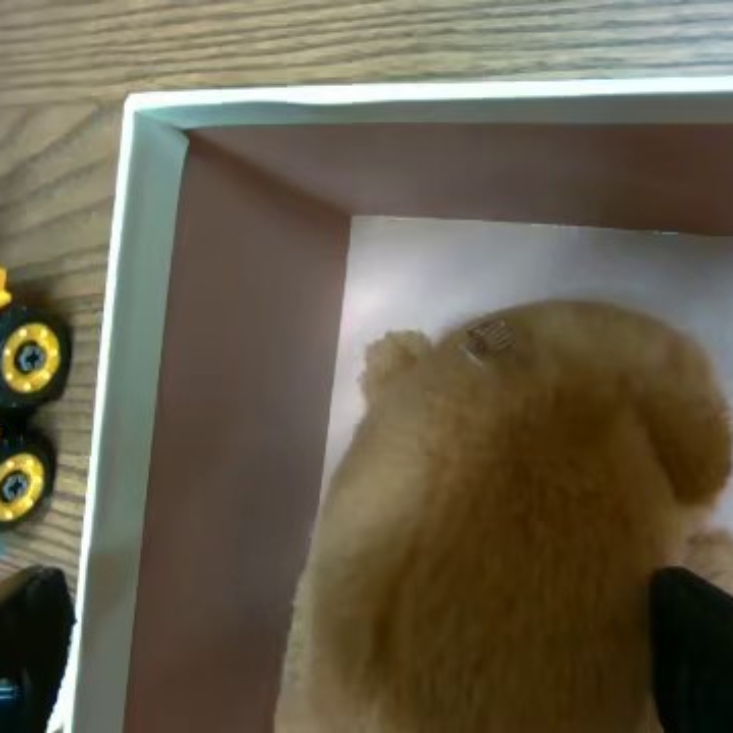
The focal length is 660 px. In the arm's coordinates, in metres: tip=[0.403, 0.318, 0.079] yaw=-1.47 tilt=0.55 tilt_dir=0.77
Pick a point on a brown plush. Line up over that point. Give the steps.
Brown plush: pixel (530, 477)
Spot straight below the gripper: (347, 604)
Offset right in the image ≈ 0.025 m
Offset up in the image ≈ 0.019 m
Image right, in the arm's axes = (cos(yaw), sin(yaw)) = (cos(-1.47), sin(-1.47)) = (0.101, -0.995)
Image up, in the arm's axes = (-sin(yaw), cos(yaw)) = (0.995, 0.101)
Move = offset right × image right + offset up × image up = 0.025 × (0.101, -0.995) + 0.019 × (0.995, 0.101) = (0.021, -0.023) m
Target = tip + move = (0.403, 0.318) + (0.021, -0.023) = (0.424, 0.295) m
Length of the move = √(0.021² + (-0.023)²) = 0.031 m
Lined up before moving (within 0.02 m)? 0.031 ≥ 0.02, so no
